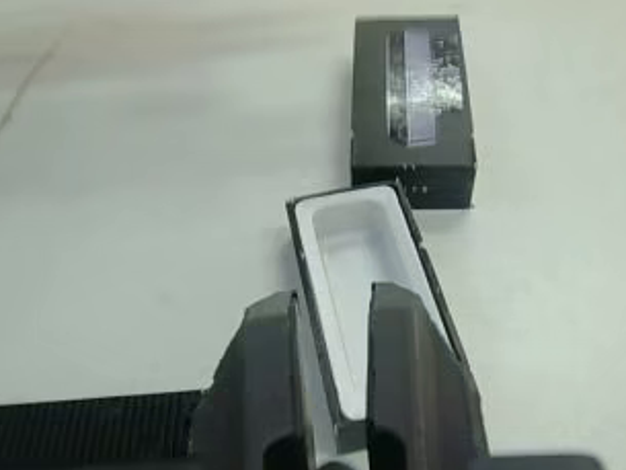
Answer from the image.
As for the point at 278,126 and the box located at 300,228, the farther away is the point at 278,126.
As for the point at 56,99 and the point at 239,228, the farther away is the point at 56,99.
As for the point at 366,189 and the point at 345,421, the farther away is the point at 366,189.
The estimated depth of the point at 208,273 from the camera is twenty-six centimetres.
The distance between the lens and the point at 567,261 is twenty-five centimetres.
The segment joining the box located at 300,228 and the point at 366,189 has a length of three centimetres.
